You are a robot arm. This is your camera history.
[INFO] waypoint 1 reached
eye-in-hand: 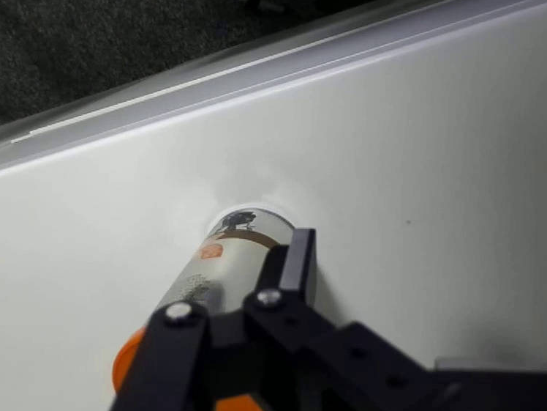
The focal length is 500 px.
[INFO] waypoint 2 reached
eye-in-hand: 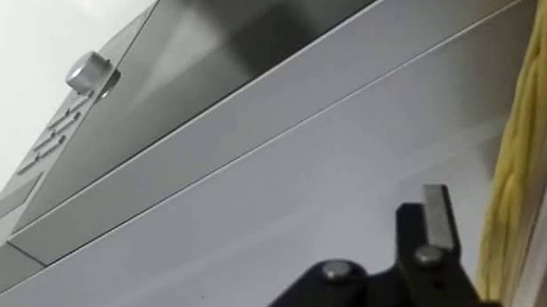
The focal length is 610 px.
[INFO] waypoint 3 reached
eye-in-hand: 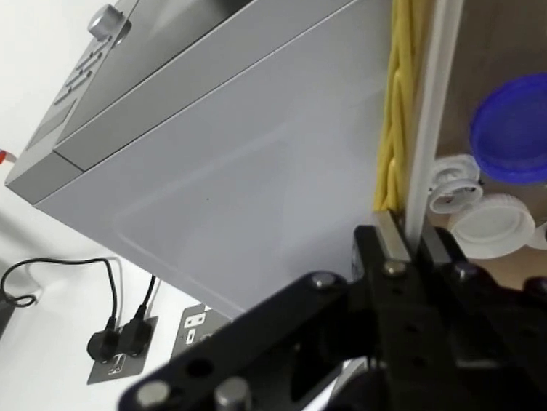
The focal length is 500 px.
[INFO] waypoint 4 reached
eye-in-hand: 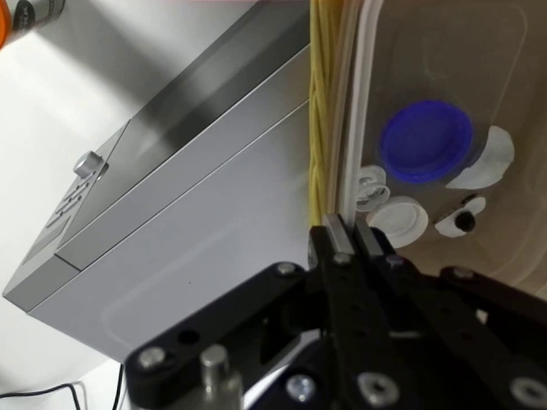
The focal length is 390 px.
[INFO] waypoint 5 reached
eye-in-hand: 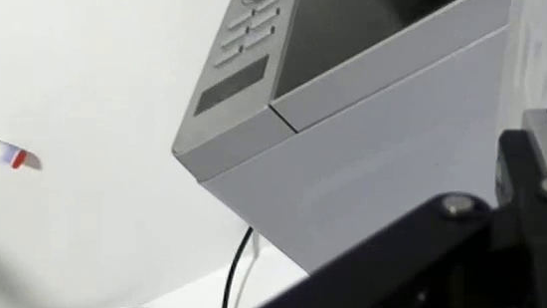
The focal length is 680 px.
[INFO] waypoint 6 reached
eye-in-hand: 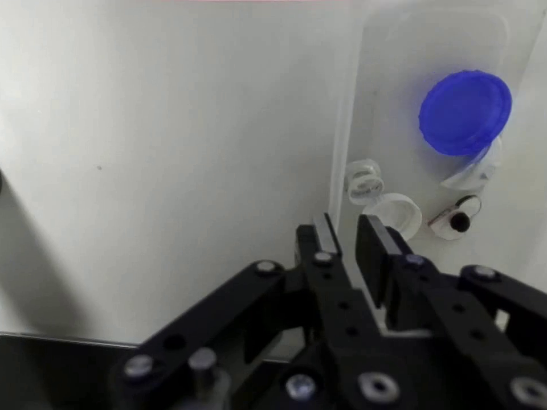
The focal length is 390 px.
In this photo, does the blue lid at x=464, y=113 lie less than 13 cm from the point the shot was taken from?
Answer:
No.
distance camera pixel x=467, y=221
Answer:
23.5 cm.
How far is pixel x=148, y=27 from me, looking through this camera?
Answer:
19.9 cm.
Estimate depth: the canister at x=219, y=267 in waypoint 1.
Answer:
28.2 cm.
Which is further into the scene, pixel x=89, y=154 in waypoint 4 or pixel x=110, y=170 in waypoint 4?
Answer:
Pixel x=89, y=154 in waypoint 4.
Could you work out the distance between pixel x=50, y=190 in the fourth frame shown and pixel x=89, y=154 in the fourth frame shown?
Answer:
17.0 cm.
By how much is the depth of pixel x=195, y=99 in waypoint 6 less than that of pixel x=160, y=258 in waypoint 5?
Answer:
68.0 cm.
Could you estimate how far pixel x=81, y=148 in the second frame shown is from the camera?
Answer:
34.5 cm.
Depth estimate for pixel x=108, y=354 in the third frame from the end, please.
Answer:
34.0 cm.
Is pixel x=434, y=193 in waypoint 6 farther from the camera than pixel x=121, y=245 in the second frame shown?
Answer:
No.
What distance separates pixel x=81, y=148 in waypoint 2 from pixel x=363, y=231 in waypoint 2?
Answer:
16.4 cm.
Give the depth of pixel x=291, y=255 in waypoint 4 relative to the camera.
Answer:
28.9 cm.
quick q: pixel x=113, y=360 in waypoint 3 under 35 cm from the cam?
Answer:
No.
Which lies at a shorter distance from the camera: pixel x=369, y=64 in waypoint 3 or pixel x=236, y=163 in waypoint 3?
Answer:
Pixel x=369, y=64 in waypoint 3.
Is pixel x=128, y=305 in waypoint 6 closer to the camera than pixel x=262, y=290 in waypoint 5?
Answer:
Yes.
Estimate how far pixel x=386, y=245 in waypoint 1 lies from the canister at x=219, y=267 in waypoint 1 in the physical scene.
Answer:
12.1 cm.
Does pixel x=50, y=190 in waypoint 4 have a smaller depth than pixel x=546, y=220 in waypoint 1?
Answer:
No.
